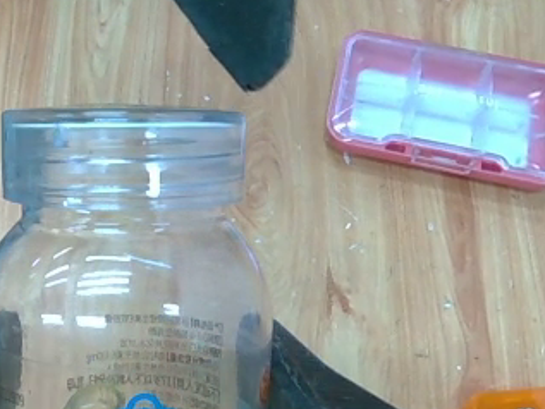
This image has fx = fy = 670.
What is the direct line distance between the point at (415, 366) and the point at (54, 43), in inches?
10in
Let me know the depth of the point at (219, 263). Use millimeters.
97mm
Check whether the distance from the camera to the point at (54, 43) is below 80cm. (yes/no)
Yes
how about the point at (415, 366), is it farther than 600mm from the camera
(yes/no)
No
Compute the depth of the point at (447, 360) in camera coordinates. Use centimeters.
32cm
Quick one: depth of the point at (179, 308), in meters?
0.09m
